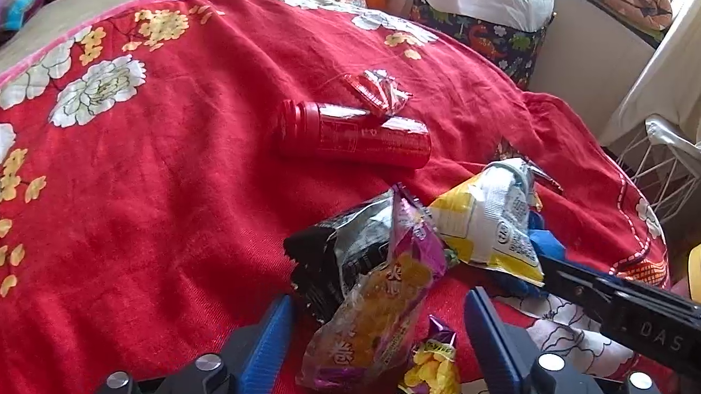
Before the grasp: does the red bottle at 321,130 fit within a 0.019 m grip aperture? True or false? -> false
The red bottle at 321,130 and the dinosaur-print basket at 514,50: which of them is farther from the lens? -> the dinosaur-print basket
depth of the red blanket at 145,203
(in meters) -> 0.145 m
